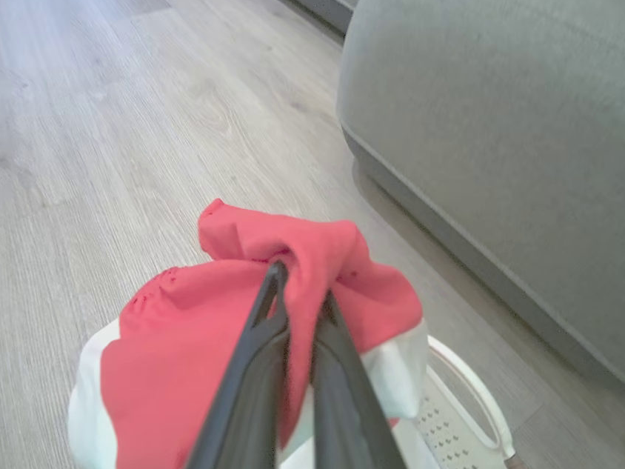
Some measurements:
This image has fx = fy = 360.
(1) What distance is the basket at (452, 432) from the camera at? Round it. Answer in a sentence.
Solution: The camera sees the basket at (452, 432) at a depth of 31 centimeters.
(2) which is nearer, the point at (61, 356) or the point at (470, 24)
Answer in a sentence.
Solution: In the depth comparison of the point at (61, 356) and the point at (470, 24), the closer one is the point at (470, 24).
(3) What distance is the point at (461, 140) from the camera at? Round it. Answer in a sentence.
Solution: The camera's distance to the point at (461, 140) comes out to 37 centimeters.
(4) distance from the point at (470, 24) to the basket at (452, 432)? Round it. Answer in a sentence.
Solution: The actual distance between the point at (470, 24) and the basket at (452, 432) is close to 36 centimeters.
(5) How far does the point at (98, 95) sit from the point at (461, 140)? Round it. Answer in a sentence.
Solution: The 3D distance between the point at (461, 140) and the point at (98, 95) comes to 74 centimeters.
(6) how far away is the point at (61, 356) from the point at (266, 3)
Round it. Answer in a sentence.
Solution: Measured point to point, the point at (266, 3) and the point at (61, 356) are 103 centimeters apart.
